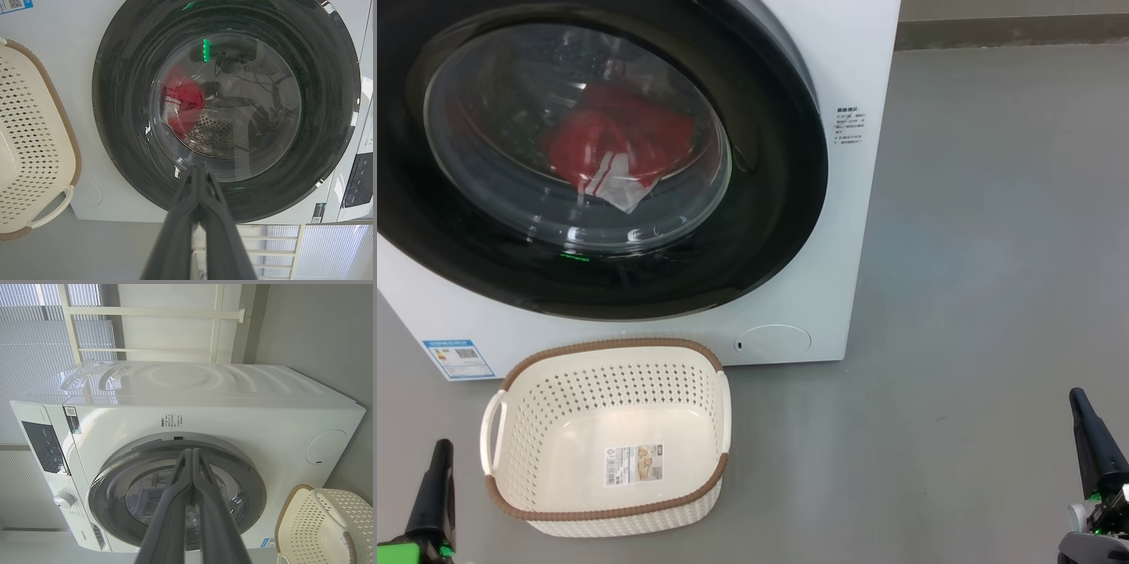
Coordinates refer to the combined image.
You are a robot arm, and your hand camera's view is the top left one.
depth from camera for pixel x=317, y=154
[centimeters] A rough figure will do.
~34 cm
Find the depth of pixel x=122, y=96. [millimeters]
~365 mm
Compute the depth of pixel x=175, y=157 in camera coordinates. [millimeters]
~455 mm
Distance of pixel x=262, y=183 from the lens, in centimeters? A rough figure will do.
~40 cm
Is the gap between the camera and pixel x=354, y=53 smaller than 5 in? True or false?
false
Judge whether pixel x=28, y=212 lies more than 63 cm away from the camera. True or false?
false
